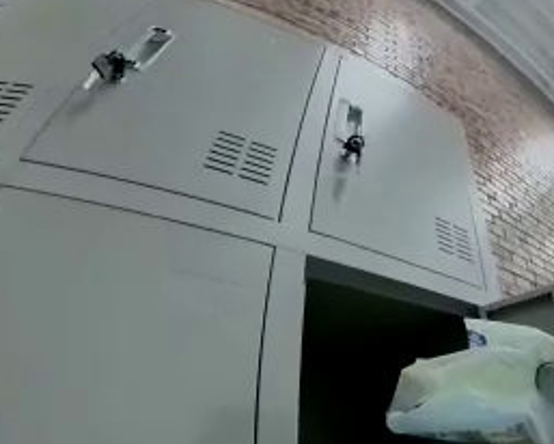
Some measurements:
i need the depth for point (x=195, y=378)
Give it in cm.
Roughly 23.8 centimetres from the viewpoint.

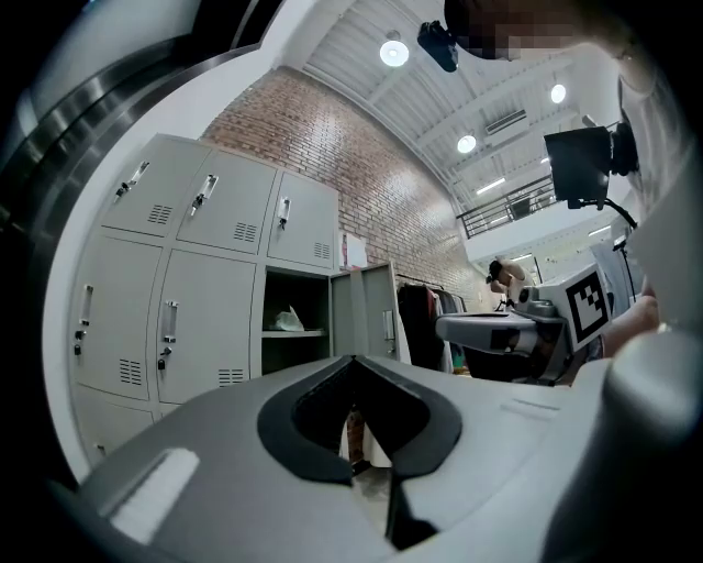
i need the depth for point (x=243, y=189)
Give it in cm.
Roughly 49.5 centimetres from the viewpoint.

